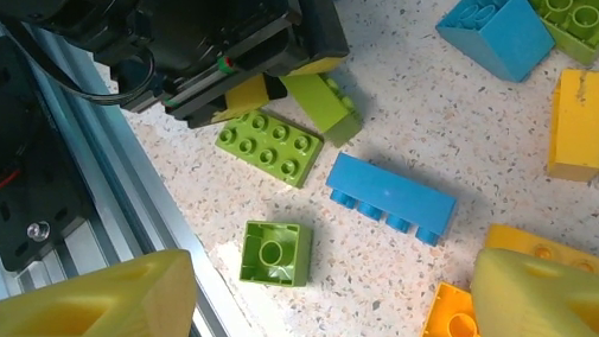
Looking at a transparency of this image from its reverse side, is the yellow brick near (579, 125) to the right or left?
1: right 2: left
2: left
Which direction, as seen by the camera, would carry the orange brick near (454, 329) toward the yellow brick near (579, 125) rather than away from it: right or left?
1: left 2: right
2: right
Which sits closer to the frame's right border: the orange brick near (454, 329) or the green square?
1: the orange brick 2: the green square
1: the orange brick
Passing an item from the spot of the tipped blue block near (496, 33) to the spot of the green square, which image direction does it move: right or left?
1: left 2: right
1: left
